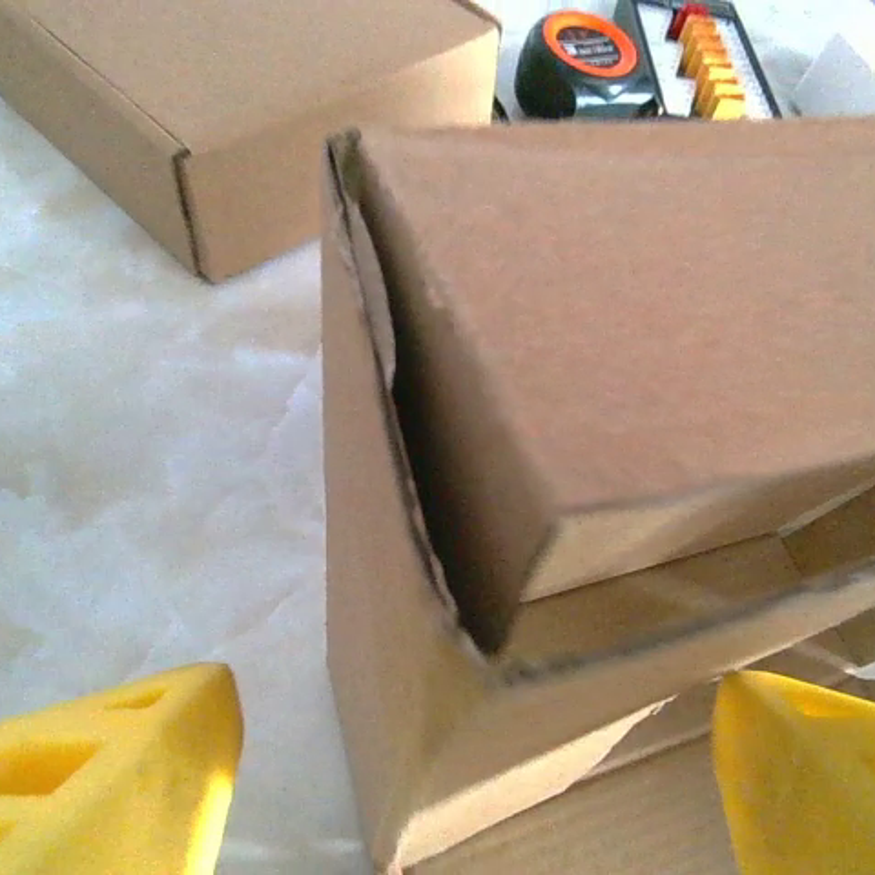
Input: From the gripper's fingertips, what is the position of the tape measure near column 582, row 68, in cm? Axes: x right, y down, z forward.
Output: [4.7, -19.6, 21.4]
